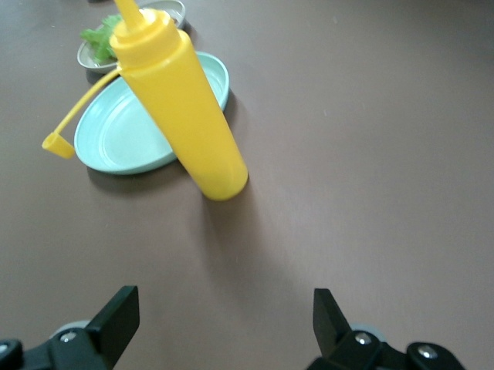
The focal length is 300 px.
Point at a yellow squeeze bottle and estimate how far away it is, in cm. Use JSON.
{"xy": [160, 67], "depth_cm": 16.5}
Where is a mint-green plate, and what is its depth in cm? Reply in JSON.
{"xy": [119, 140], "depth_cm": 35.9}
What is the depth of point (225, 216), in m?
0.26
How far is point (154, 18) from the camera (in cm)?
16.0
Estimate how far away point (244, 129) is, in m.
0.32
